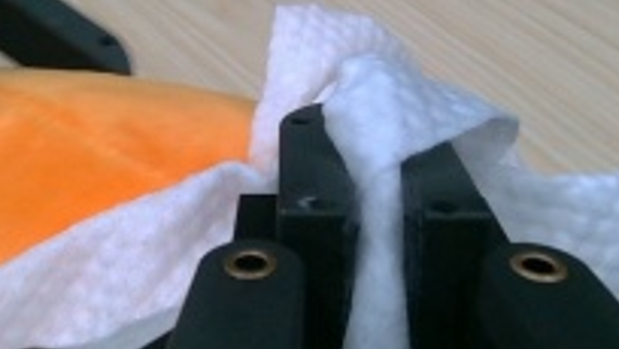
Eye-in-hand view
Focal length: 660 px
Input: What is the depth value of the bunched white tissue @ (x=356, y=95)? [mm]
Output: Close to 96 mm.
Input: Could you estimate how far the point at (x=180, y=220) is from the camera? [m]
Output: The depth is 0.098 m.
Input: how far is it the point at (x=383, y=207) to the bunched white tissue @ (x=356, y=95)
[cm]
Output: approx 1.9 cm
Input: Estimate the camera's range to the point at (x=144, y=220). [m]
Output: 0.096 m or so.
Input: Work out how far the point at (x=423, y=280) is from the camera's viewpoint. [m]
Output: Close to 0.077 m.
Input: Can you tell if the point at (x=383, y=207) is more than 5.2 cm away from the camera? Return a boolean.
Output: True
